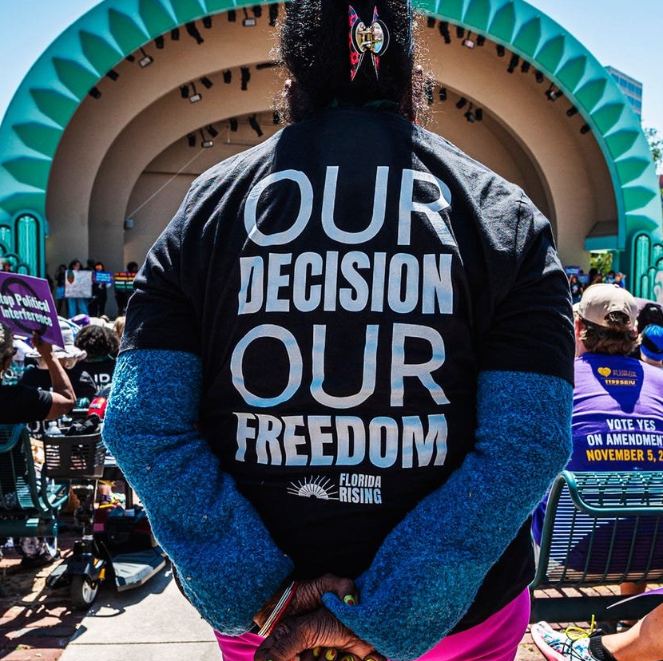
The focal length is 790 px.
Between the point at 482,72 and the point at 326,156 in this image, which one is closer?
the point at 326,156

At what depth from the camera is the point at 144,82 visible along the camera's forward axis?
2069cm

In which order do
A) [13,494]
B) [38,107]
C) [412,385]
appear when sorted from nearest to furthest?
[412,385], [13,494], [38,107]

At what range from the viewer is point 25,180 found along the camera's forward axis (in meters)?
17.7

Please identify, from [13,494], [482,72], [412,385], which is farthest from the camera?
[482,72]

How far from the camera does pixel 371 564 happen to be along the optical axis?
4.40 ft

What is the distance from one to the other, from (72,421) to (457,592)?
488 centimetres

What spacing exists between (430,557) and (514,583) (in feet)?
0.86

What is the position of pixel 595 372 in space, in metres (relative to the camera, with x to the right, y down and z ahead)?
(1.22, 0.19, 3.61)

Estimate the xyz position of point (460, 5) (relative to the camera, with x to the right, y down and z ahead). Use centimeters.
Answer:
(299, -752, 1851)

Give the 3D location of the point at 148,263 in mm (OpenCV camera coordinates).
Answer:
(-338, -123, 1467)

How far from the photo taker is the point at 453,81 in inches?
848

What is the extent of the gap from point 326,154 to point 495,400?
0.52 m

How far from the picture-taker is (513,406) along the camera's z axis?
1311 millimetres

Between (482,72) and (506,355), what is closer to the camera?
(506,355)

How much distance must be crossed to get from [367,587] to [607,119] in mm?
20445

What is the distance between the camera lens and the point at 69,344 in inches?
297

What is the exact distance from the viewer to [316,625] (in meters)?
1.27

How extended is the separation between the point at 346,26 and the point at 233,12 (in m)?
20.2

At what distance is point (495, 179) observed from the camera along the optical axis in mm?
1488

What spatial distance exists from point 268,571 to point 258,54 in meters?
20.9

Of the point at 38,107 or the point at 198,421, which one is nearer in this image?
the point at 198,421

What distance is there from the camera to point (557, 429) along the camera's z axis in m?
1.33
